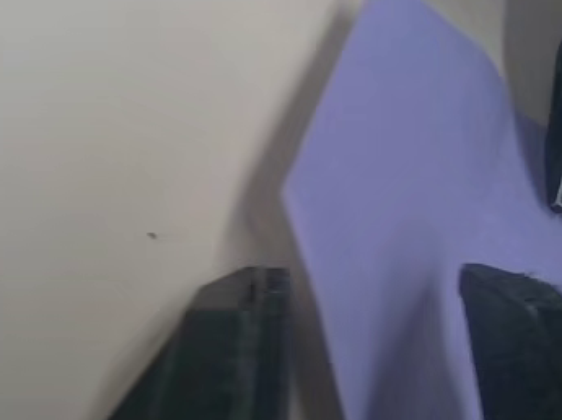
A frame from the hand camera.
Where along the depth axis is the surface at x=31, y=170, counting from the camera? Measure in centimetres. 10.2 cm
which one is more distant the surface at x=132, y=91 or the surface at x=13, y=417 the surface at x=132, y=91
What's the range from the camera to the surface at x=223, y=248? Measure in centimetres. 10.6 cm
The surface at x=25, y=290 is how far from the camera? Measure in centimetres. 9.2 cm
Please tell me the depth of the surface at x=316, y=165 as seen from the camera. Measure in centimetres. 9.8 cm
How far from the camera would you say the surface at x=505, y=295 is? Measure in centimetres. 8.0 cm
